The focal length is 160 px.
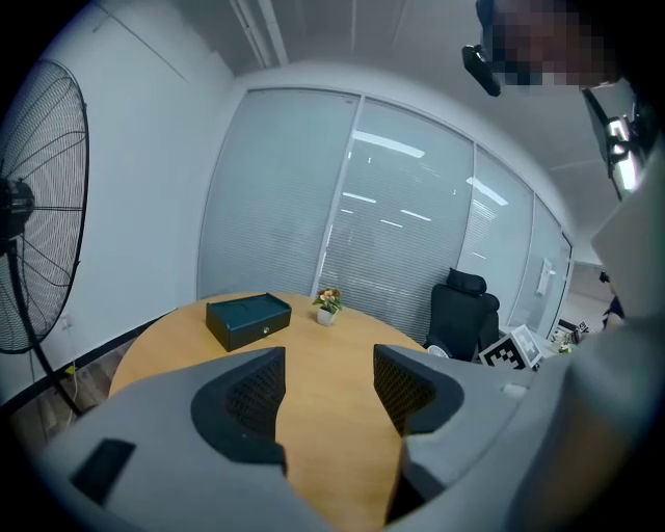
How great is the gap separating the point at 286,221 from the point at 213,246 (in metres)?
0.711

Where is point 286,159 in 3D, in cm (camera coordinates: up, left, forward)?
(83.2, 35.7, 106.8)

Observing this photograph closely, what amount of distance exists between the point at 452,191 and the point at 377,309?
116.0 cm

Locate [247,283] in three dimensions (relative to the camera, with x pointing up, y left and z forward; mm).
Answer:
(-144, 697, 1209)

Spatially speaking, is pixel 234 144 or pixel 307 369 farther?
pixel 234 144

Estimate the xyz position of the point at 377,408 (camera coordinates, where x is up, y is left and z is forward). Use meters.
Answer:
(-0.340, -0.108, 0.288)

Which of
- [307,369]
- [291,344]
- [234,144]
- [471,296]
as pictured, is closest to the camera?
[307,369]

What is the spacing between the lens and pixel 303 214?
1.122 meters

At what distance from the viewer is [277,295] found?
808 millimetres

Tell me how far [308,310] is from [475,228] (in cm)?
150.8

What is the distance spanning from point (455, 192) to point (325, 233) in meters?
1.143

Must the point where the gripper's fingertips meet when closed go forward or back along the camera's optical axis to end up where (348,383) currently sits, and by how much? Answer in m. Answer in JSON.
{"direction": "forward", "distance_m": 0.247}

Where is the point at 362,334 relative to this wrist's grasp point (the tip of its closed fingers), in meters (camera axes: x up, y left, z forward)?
(-0.238, -0.120, 0.523)

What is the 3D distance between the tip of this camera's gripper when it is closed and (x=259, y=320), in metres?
0.399

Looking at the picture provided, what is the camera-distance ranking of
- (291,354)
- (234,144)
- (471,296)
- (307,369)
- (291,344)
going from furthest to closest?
1. (234,144)
2. (471,296)
3. (291,344)
4. (291,354)
5. (307,369)

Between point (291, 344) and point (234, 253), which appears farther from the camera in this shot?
point (234, 253)

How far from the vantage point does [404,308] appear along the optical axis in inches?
46.61

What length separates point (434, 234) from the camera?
3.611 ft

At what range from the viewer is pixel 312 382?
336 millimetres

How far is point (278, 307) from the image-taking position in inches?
21.46

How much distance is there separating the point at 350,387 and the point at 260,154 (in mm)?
1559

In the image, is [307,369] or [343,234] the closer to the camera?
[307,369]

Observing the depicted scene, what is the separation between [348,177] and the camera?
3.518 ft

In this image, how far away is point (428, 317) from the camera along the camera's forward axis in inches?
46.69

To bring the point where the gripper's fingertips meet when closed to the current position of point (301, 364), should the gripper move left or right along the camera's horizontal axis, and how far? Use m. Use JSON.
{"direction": "left", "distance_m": 0.092}

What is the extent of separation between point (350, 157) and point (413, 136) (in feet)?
1.923

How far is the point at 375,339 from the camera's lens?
61.4cm
